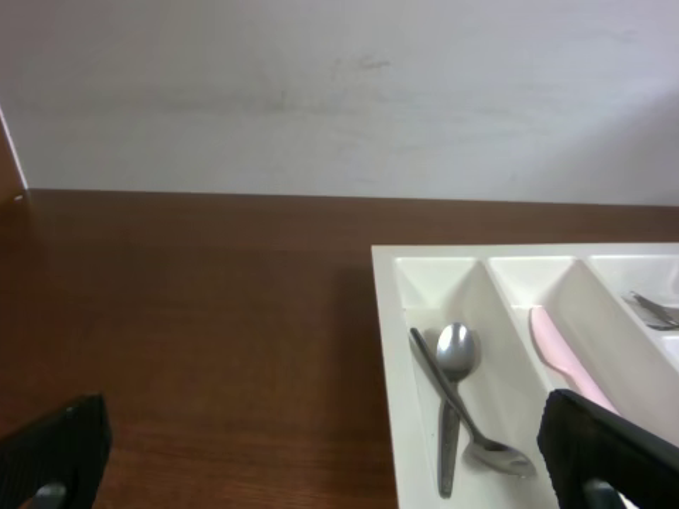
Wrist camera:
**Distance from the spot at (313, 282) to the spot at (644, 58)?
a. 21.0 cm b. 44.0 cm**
b.

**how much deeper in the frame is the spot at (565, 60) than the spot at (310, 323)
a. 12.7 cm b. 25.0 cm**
a.

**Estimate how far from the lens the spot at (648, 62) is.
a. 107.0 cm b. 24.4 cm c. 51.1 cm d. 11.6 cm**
c.

